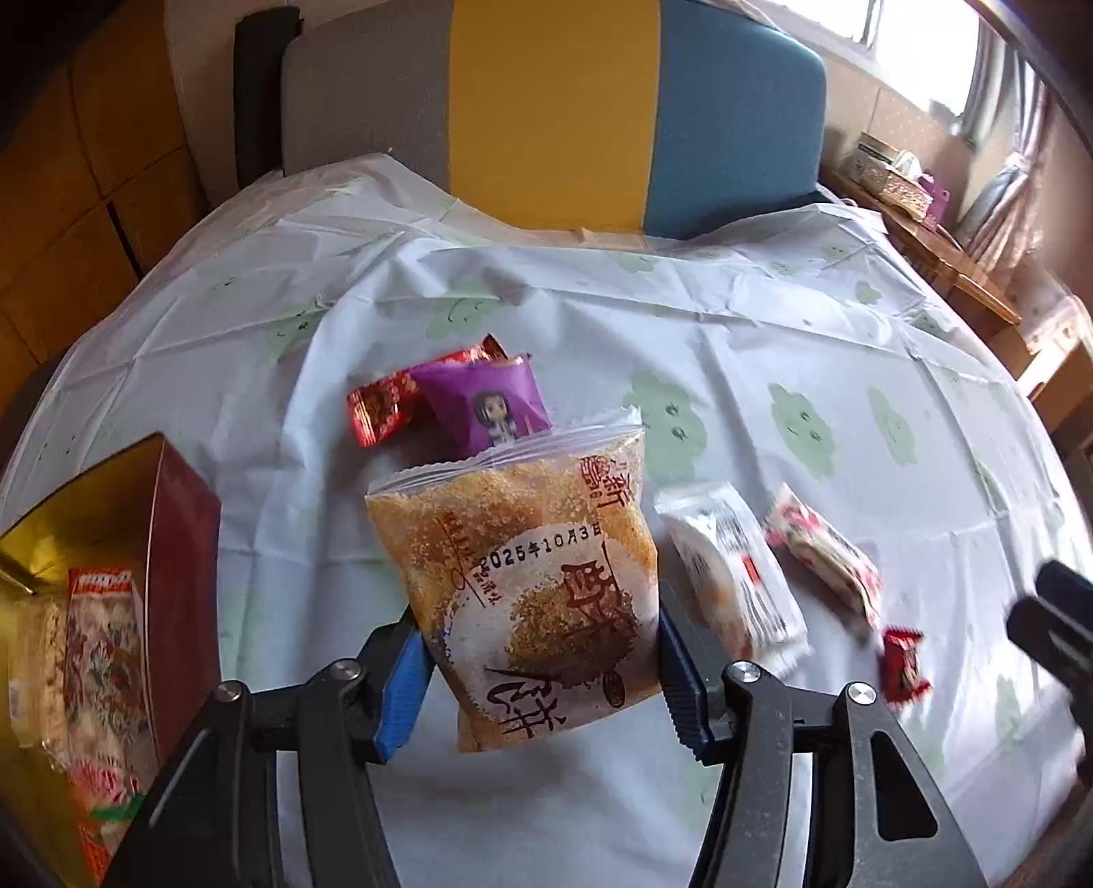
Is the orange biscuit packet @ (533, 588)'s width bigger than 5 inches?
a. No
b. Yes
a
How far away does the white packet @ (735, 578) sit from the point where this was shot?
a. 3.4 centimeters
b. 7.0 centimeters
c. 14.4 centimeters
c
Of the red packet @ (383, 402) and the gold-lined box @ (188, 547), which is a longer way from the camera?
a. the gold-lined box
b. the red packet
b
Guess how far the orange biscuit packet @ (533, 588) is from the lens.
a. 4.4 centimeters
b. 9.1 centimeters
b
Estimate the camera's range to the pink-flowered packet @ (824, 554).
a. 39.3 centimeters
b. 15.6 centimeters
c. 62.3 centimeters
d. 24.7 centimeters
b
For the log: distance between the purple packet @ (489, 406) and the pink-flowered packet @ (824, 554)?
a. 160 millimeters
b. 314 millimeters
a
